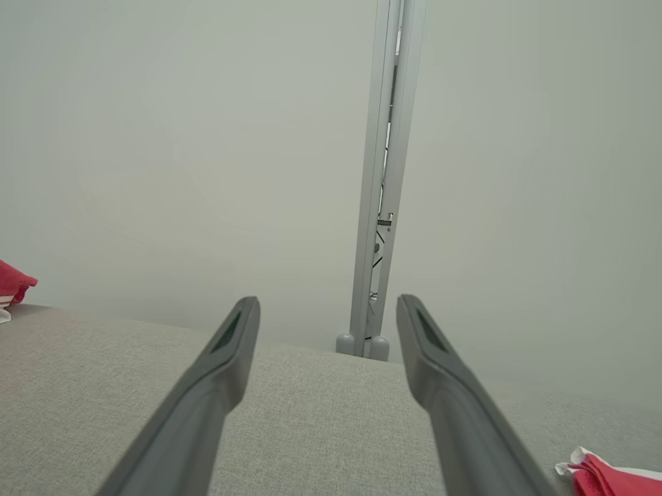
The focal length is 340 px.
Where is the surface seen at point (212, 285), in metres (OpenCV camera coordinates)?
(-0.262, 0.084, 0.748)

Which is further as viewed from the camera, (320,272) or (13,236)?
(13,236)

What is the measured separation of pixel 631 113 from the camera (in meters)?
0.52

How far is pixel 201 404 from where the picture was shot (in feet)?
0.23

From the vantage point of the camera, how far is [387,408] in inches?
13.44

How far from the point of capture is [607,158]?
1.775 feet

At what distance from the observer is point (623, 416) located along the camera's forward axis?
1.207 ft

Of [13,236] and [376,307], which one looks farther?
[13,236]

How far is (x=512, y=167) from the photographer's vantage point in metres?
0.57

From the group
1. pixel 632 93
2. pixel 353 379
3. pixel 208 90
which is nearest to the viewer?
pixel 353 379

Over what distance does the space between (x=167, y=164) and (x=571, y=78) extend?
728mm

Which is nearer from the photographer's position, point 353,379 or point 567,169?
point 353,379

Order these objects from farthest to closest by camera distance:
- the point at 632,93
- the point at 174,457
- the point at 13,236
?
1. the point at 13,236
2. the point at 632,93
3. the point at 174,457

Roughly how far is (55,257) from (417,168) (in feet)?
2.86

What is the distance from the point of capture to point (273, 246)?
695mm

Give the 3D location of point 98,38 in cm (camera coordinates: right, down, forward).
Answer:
(-45.1, -40.9, 63.3)

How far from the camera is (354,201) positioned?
2.097 feet

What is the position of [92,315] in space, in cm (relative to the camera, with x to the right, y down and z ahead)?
(-34.7, 9.8, 48.1)

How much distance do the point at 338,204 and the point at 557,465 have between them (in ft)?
1.58

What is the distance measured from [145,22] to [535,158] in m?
0.73

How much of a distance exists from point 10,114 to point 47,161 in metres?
0.13

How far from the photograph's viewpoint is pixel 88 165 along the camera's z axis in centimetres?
71.8

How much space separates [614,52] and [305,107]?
48.4 centimetres
